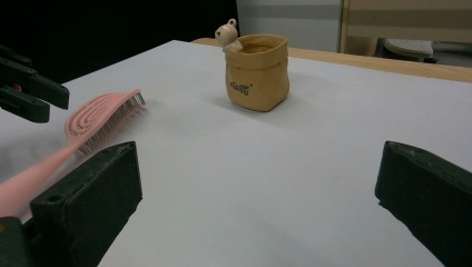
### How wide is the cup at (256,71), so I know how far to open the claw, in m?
I'd say 0.074 m.

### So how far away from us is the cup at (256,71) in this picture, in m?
0.274 m or so.

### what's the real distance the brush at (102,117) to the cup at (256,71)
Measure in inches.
Just about 7.6 in.

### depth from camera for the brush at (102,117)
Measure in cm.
Maybe 29.4 cm.

